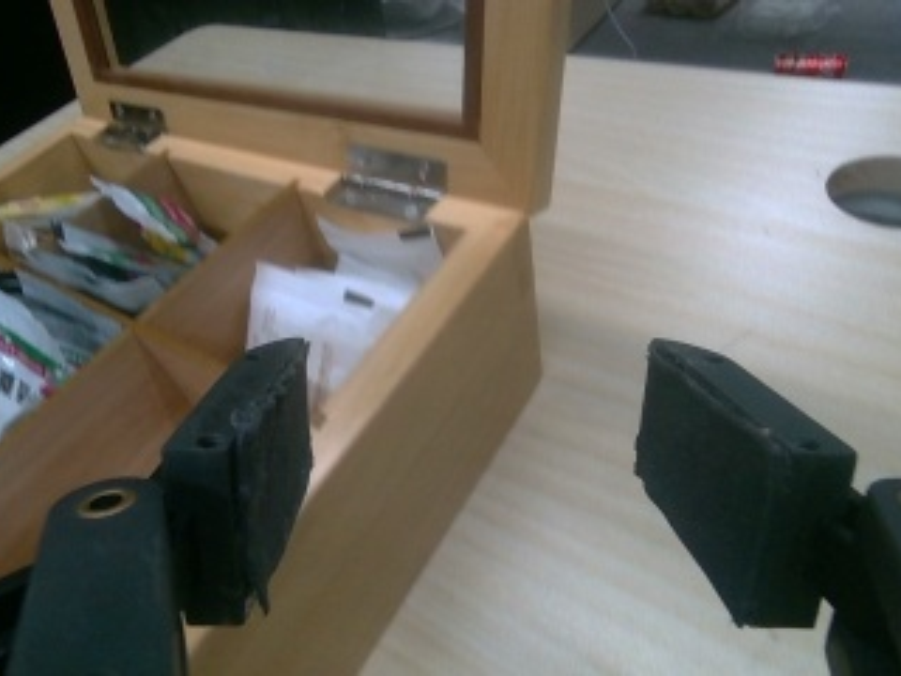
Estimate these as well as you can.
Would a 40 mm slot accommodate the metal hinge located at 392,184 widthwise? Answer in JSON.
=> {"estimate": true}
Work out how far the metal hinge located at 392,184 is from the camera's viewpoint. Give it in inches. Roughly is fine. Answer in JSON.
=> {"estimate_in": 7}
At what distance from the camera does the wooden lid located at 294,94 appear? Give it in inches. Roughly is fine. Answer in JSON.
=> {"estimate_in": 8}
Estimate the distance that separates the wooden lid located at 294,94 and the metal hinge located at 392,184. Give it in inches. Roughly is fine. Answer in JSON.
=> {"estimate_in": 2}
